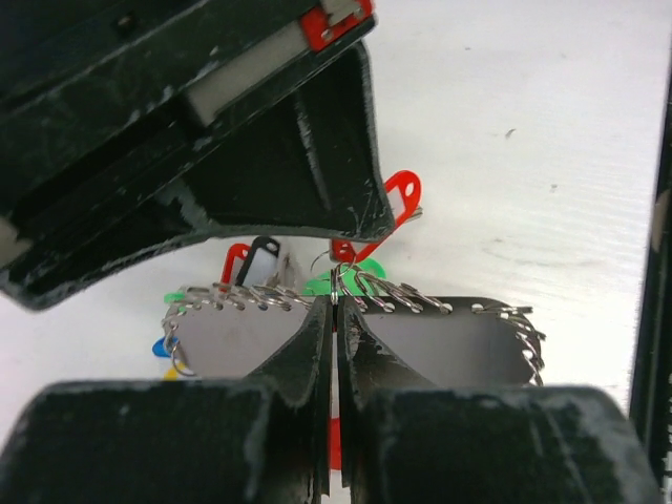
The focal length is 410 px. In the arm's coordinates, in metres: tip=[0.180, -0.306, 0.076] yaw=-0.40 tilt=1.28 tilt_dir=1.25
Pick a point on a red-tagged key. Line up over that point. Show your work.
Red-tagged key: pixel (402, 186)
Spot straight below the gripper: (371, 336)
Gap right in the picture ≈ 0.026 m
Gap up in the picture ≈ 0.052 m
Picture right, in the arm's axes = (cos(yaw), sin(yaw)) = (cos(-0.40), sin(-0.40)) = (0.921, -0.389)
Picture up, in the arm's axes = (-sin(yaw), cos(yaw)) = (0.389, 0.921)
Move = gap right × picture right + gap up × picture up = 0.026 × (0.921, -0.389) + 0.052 × (0.389, 0.921) = (0.044, 0.038) m
Target = tip + move = (0.180, -0.306) + (0.044, 0.038) = (0.224, -0.268) m
Length of the move = √(0.044² + 0.038²) = 0.058 m
Lined up before the move (within 0.02 m)? 0.058 ≥ 0.02, so no
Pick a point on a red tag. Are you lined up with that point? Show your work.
Red tag: pixel (238, 251)
Spot straight below the gripper: (371, 336)
Gap right in the picture ≈ -0.070 m
Gap up in the picture ≈ 0.048 m
Picture right, in the arm's axes = (cos(yaw), sin(yaw)) = (cos(-0.40), sin(-0.40)) = (0.921, -0.389)
Picture up, in the arm's axes = (-sin(yaw), cos(yaw)) = (0.389, 0.921)
Move = gap right × picture right + gap up × picture up = -0.070 × (0.921, -0.389) + 0.048 × (0.389, 0.921) = (-0.046, 0.071) m
Target = tip + move = (0.180, -0.306) + (-0.046, 0.071) = (0.134, -0.235) m
Length of the move = √((-0.046)² + 0.071²) = 0.085 m
Lined up (within 0.02 m)? 0.085 ≥ 0.02, so no
